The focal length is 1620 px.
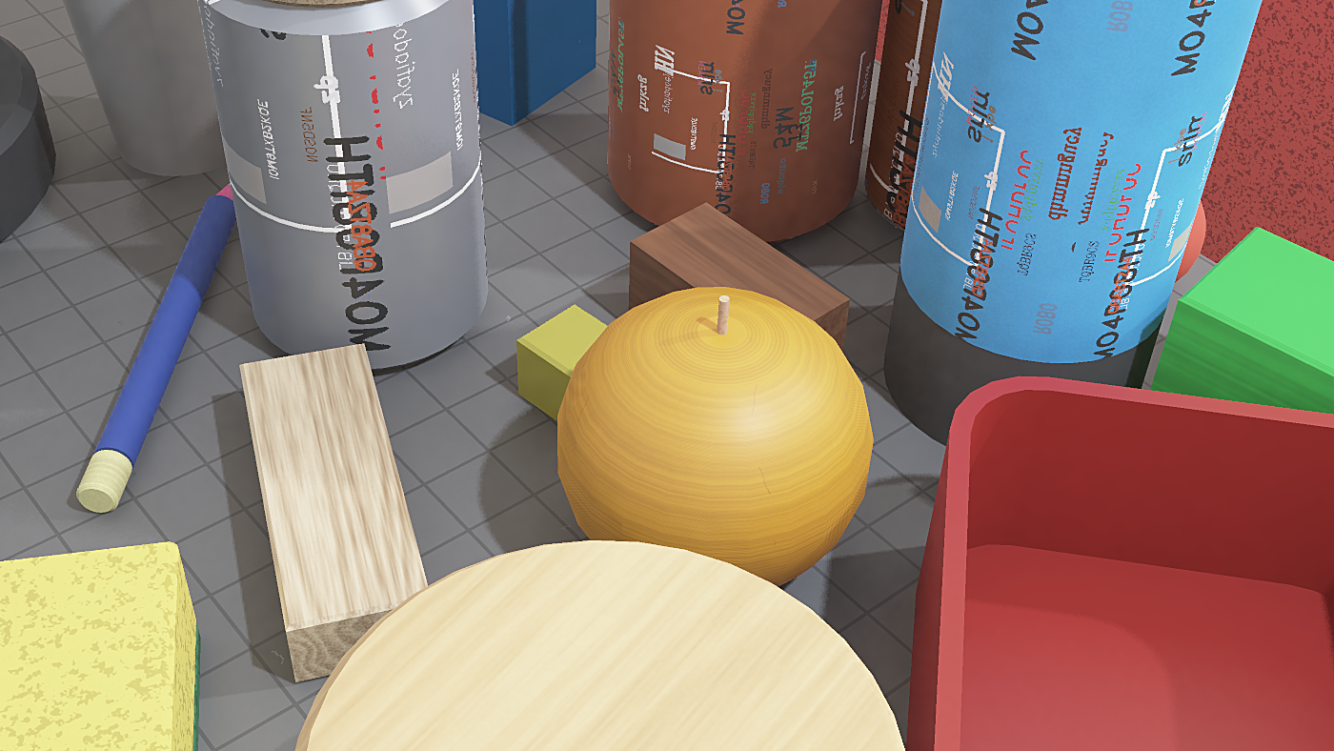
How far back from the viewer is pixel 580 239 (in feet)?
1.765

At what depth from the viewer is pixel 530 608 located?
227mm

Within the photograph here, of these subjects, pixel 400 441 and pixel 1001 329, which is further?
pixel 400 441

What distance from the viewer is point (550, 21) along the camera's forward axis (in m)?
0.580

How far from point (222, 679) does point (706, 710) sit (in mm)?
220

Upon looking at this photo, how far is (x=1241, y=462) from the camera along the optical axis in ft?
1.332

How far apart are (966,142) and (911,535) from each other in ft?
0.355

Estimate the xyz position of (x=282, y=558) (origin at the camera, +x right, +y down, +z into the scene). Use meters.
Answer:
(-0.095, 0.045, 0.402)

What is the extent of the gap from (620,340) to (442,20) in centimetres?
9.8

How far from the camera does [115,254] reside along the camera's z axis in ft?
1.719

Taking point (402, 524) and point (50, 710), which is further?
point (402, 524)

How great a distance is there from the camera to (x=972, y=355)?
0.445m

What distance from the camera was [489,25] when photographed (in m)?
0.565

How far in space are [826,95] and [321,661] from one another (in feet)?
0.757

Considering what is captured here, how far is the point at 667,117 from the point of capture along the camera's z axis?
1.660ft

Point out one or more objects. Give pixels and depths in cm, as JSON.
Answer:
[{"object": "marker", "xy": [157, 357], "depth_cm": 47.2}]

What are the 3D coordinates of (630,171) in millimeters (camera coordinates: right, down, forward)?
(-12, -67, 533)

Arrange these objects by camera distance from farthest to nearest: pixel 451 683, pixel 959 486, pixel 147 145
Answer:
pixel 147 145
pixel 959 486
pixel 451 683
